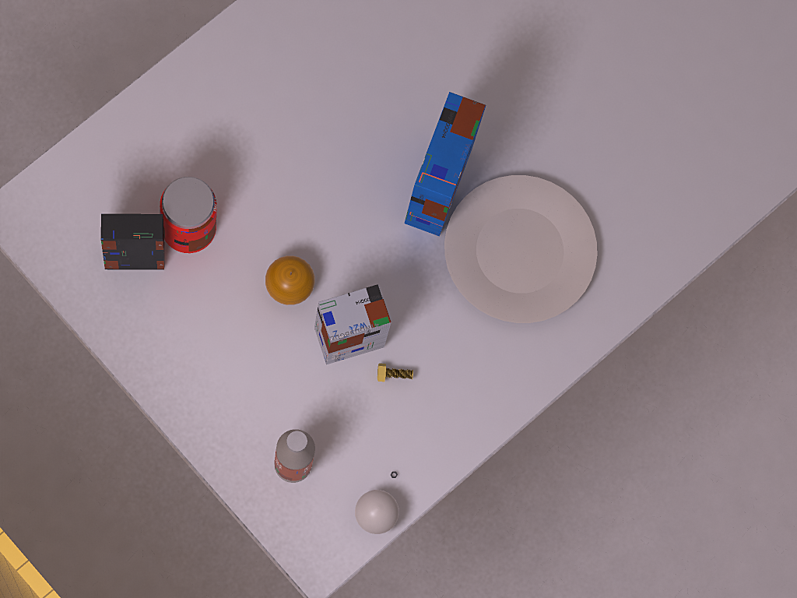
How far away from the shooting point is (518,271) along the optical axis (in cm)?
416.5

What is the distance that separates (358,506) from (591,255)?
0.548 m

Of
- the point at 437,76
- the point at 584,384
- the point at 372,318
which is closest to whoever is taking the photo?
the point at 372,318

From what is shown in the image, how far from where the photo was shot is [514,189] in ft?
13.744

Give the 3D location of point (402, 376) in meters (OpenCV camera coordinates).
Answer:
(0.007, 0.119, 4.096)

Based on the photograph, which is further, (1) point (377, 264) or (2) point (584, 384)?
(2) point (584, 384)

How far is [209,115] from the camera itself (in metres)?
4.197

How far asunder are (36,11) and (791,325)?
1578 mm

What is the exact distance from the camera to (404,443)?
4087mm

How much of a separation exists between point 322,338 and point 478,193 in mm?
353

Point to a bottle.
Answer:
(294,455)

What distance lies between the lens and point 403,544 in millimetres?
4962

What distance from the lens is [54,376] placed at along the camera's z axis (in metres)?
4.995

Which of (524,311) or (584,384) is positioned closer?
(524,311)

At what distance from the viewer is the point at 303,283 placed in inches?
160.35

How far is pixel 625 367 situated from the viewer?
5.078 m

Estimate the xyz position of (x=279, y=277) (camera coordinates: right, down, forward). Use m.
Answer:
(-0.181, -0.033, 4.069)

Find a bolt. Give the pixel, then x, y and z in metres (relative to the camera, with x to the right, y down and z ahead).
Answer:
(392, 373), at (-0.009, 0.114, 4.094)

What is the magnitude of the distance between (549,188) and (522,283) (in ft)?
0.524
